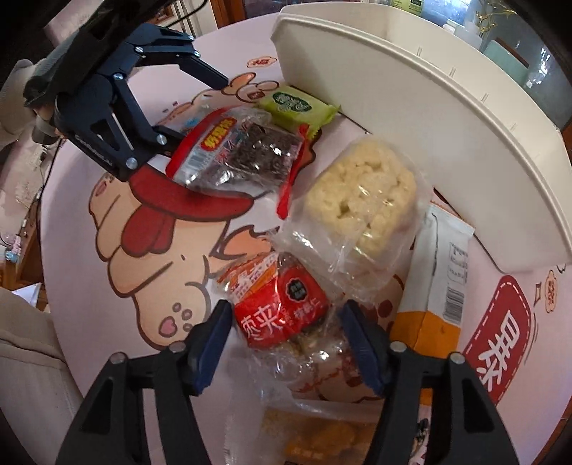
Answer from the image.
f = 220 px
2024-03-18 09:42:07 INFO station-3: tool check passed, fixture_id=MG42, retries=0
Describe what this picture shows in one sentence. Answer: Several small food-like packets lie on a printed table surface beside a white container, with dark gripper fingers reaching in from the edges.
What's the distance from my viewpoint to the long white-and-orange packet at pixel 440,272? Answer in a sentence. Answer: Looking through the camera, the long white-and-orange packet at pixel 440,272 is about 10.5 cm away.
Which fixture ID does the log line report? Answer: MG42
Ranking the white bin at pixel 411,118 and the green packet at pixel 297,107 by distance from the camera, which comes out farther? Answer in a sentence. Answer: Of the white bin at pixel 411,118 and the green packet at pixel 297,107, the one farther from the camera is the green packet.
The spot at 460,268 vs the spot at 397,418, which is nearer the lens? Answer in a sentence. Answer: Comparing how far the spot at 460,268 and the spot at 397,418 are from the camera, the nearer is the spot at 397,418.
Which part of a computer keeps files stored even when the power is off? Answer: The storage drive
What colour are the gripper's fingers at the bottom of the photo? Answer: The gripper's fingers are black.
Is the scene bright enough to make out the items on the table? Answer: Yes, the scene is lit well enough to see the items clearly.
